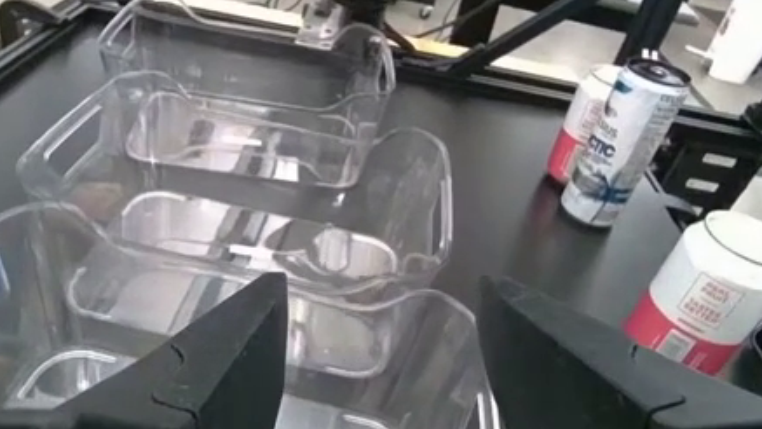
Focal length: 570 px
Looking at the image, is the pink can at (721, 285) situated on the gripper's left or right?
Right.
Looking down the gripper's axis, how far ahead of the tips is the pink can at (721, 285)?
Approx. 208 mm.
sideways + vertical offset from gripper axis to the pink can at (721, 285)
Right 223 mm; down 107 mm.
